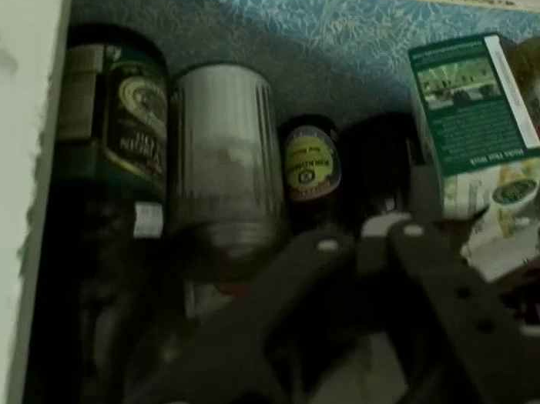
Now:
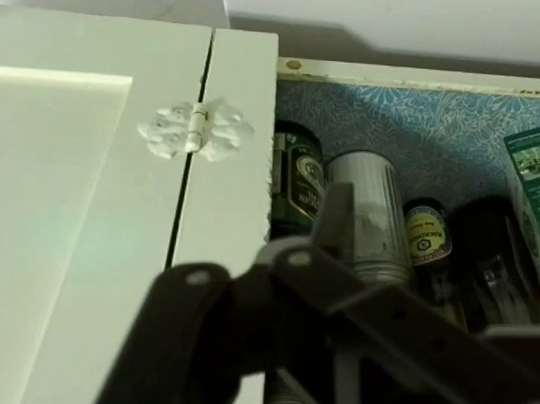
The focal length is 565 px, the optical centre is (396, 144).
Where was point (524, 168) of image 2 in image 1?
[430, 92]
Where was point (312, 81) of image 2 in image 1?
out of view
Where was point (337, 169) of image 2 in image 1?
[190, 87]
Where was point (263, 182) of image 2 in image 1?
[26, 155]
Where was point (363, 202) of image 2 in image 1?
[223, 135]
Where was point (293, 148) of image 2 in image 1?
[116, 68]
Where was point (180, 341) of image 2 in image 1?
on the gripper
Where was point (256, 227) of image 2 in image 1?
[5, 237]
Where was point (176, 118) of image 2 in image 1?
out of view
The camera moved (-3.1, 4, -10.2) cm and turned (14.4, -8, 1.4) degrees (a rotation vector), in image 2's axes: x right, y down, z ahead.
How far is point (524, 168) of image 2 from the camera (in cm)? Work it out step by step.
In image 1: (430, 92)
Lens distortion: small
Without the rotation = (430, 92) rotated by (-14.4, 8, -1.4) degrees = (512, 234)
Disparity in y = 234 - 168 = 66 px
Pixels from centre = 234 - 144 = 90 px
Depth = (focal length * move down - pixels from centre * move ahead) / disparity = (565 * 4 - 90 * (-10.2)) / 66 = (2260 - (-918)) / 66 = 3178 / 66 = 48.2 cm
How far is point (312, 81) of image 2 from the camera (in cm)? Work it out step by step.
In image 1: out of view, so can't triangulate
Depth ≈ 44.3 cm
